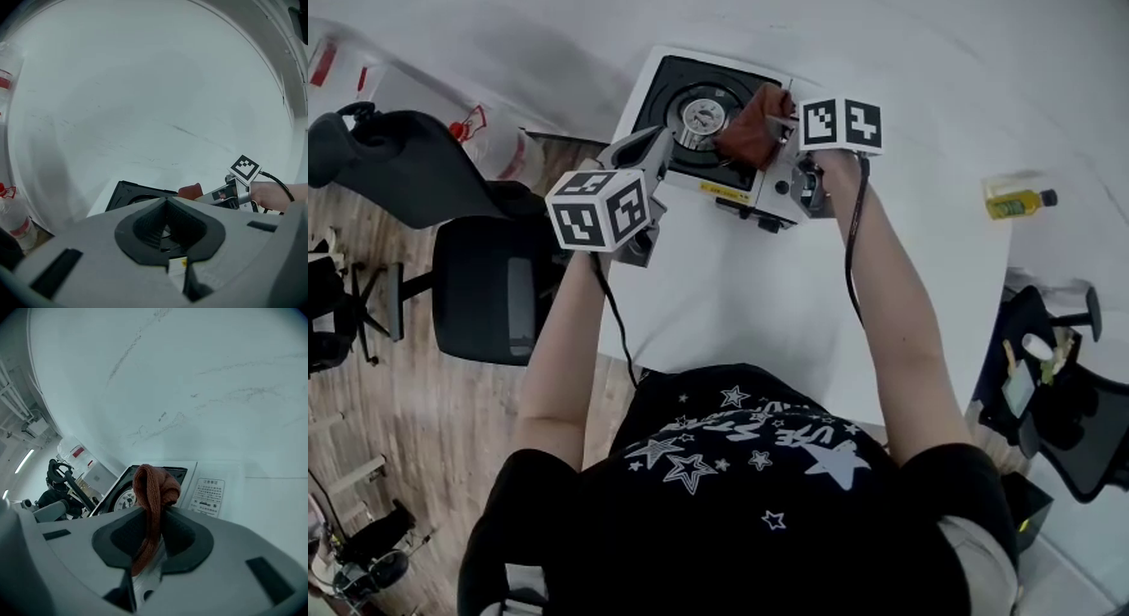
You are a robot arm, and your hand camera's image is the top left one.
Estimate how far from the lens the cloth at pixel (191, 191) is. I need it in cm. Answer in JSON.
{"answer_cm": 23.1}
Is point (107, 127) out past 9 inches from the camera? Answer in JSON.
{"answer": true}
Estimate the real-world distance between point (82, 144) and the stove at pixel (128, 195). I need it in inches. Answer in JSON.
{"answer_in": 9.9}
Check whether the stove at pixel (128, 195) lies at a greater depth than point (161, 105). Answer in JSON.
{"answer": false}
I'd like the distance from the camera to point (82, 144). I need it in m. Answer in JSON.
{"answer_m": 0.292}
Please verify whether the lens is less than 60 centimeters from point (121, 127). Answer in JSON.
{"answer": true}
